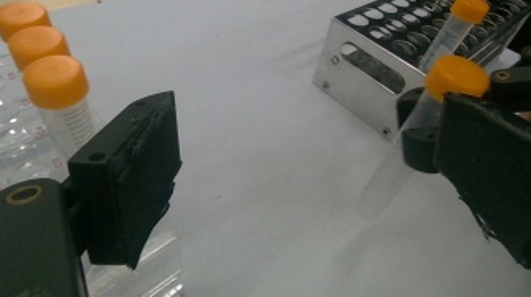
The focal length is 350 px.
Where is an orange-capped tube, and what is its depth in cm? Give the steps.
Location: (54, 78)
Endpoints: (42, 114), (88, 88)
Apparent size = √((88 − 42)² + (114 − 88)²) = 53 px
Physical size ≈ 2.0 cm
Depth = focal length × physical size / apparent size = 350 × 2.0 / 53 = 13.2 cm
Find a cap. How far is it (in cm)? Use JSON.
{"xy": [37, 42], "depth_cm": 14.0}
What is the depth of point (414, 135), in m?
0.144
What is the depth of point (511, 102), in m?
0.153
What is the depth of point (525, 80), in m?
0.146
